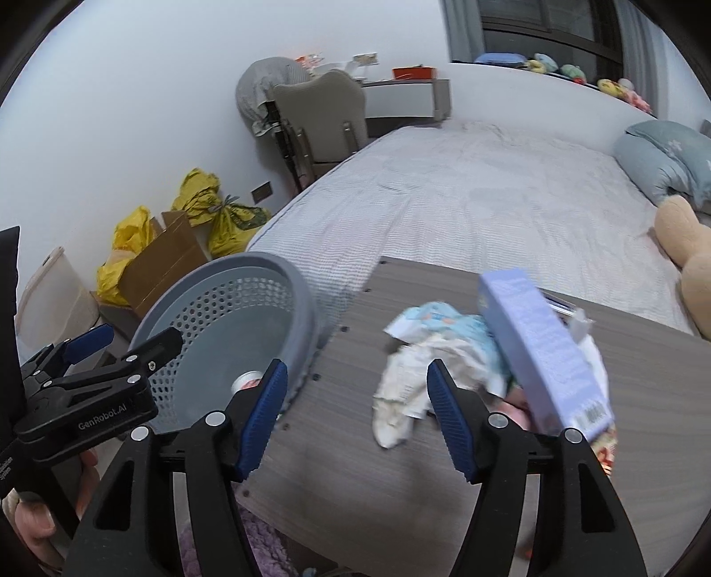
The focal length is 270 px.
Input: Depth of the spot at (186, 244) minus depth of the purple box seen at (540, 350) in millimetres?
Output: 750
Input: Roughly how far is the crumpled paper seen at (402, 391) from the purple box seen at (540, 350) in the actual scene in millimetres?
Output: 99
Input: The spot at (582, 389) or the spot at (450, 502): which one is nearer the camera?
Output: spot at (582, 389)
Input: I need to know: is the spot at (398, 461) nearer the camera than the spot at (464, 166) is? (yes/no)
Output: yes
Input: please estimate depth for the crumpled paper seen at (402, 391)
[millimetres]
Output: 179
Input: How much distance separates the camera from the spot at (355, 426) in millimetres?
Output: 201
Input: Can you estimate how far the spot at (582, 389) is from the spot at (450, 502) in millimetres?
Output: 119
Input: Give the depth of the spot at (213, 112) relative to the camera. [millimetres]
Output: 1023
